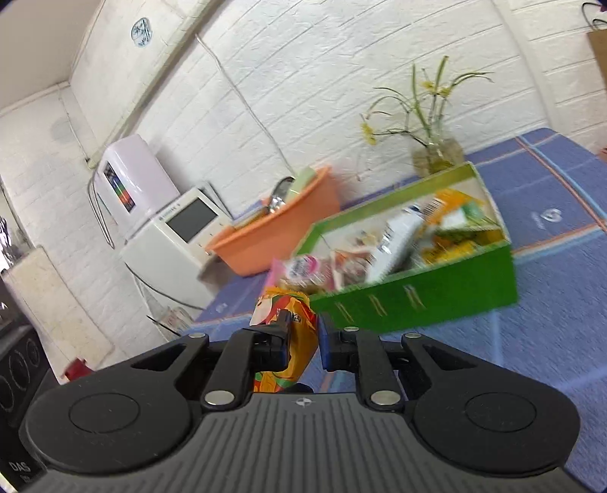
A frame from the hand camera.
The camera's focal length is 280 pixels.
### Can you tell how far the orange tub at (280, 227) is from the camera? Reply in plain English.
Judging by eye, the orange tub at (280, 227) is 53.7 centimeters from the camera.

### Can you tell how far the green box at (417, 303) is from the camera? Reply in plain English.
Judging by eye, the green box at (417, 303) is 23.6 centimeters from the camera.

### Can you tell how far the point at (220, 327) is from the camera? Reply in plain English.
Judging by eye, the point at (220, 327) is 53.0 centimeters from the camera.

### Can you tell how far the point at (426, 74) is from the camera? Reply in plain English.
Judging by eye, the point at (426, 74) is 48.5 centimeters from the camera.

### Can you tell how far the white brick wall at (303, 76) is from the camera? Reply in plain English.
Judging by eye, the white brick wall at (303, 76) is 59.3 centimeters from the camera.

### Can you tell how far the point at (269, 93) is from the camera? Reply in plain English.
Judging by eye, the point at (269, 93) is 64.9 centimeters from the camera.

### How far from the camera would you say the point at (433, 346) is? Reply in plain English.
The point at (433, 346) appears at a camera distance of 7.9 centimeters.

### Check whether the distance from the camera to the point at (262, 238) is below 120 centimeters. Write 1 for yes and 0 for no.
1

